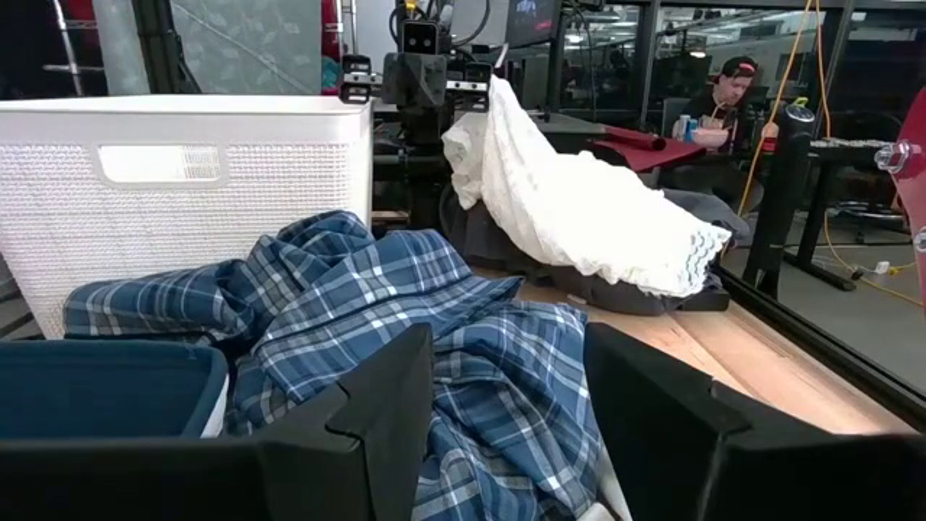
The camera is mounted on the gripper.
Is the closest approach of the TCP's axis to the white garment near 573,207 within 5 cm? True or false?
False
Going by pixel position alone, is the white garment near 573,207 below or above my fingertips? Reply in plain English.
In the photo, the white garment near 573,207 is above the fingertips.
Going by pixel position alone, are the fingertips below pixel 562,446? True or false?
False.
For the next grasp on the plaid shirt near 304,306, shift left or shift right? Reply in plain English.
To center on the plaid shirt near 304,306, the arm must translate left.
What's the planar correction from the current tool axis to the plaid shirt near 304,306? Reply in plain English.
Aligning the claw with the plaid shirt near 304,306 in gripper coordinates takes 10.9 cm left and 6.7 cm down.
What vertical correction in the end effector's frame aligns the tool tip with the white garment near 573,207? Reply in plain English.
For the arm to point straight at the white garment near 573,207, its up/down shift in the gripper frame is 6.6 cm down.
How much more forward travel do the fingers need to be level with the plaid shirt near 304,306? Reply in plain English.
Along the gripper's pointing direction, the plaid shirt near 304,306 lies ahead of the fingertips by 15.6 cm.
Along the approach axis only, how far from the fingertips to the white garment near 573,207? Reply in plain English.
The forward offset of the white garment near 573,207 from the gripper's fingertips along the gripper's pointing direction is 39.7 cm.
